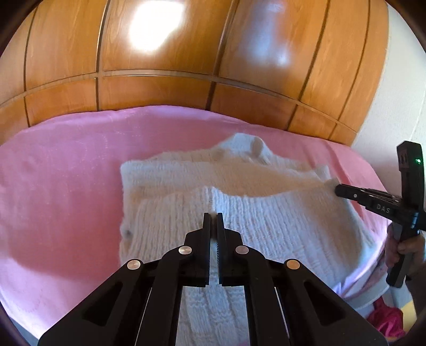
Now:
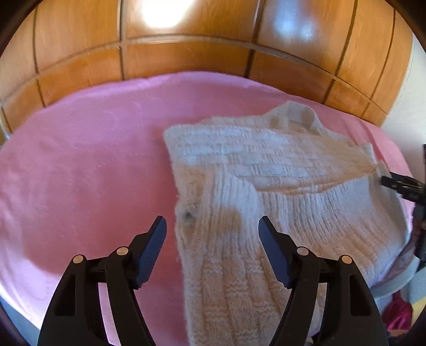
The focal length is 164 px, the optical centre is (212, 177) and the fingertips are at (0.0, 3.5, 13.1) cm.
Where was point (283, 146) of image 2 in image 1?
[218, 177]
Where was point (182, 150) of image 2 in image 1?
[130, 182]
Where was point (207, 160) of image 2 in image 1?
[148, 190]
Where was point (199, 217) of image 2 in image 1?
[134, 234]
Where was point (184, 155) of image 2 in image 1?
[131, 187]
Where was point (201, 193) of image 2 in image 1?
[137, 217]
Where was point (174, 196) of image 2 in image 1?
[121, 218]
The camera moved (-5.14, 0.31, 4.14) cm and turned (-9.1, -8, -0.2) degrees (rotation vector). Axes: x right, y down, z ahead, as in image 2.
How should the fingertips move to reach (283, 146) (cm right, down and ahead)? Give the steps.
Same point in image 1: (218, 177)
Lens distortion: too large to triangulate
Depth ≈ 20.6 cm
Right of the camera ≈ 9.7 cm
Down from the camera ≈ -4.2 cm
From the fingertips = (right, down, depth) − fingertips = (9.7, -4.2, 20.6) − (0.0, 3.5, 13.1) = (9.7, -7.7, 7.5) cm
Is that point where the fingertips would close? no
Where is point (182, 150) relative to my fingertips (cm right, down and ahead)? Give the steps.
Same point in image 1: (130, 182)
Lens distortion: too large to triangulate
Depth ≈ 18.9 cm
Right of the camera ≈ -3.6 cm
Down from the camera ≈ -3.2 cm
From the fingertips = (right, down, depth) − fingertips = (-3.6, -3.2, 18.9) − (0.0, 3.5, 13.1) = (-3.6, -6.7, 5.8) cm
Is that point where the fingertips would close? no
